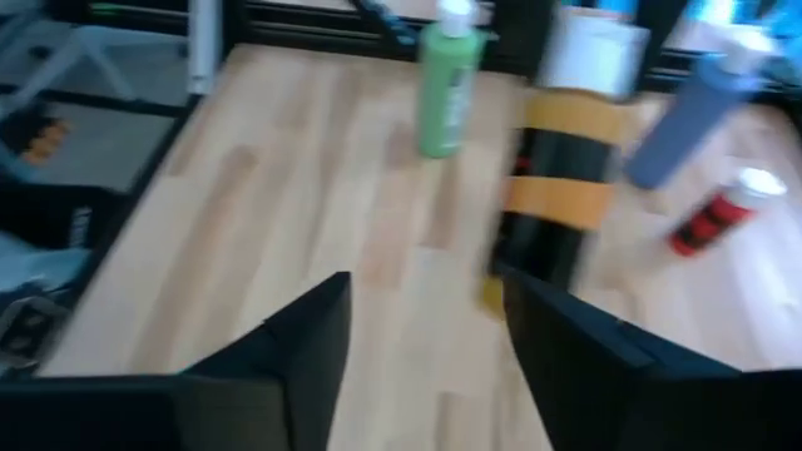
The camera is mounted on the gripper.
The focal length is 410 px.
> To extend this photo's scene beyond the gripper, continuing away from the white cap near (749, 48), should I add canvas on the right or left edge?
Left
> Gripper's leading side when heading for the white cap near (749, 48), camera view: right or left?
Right
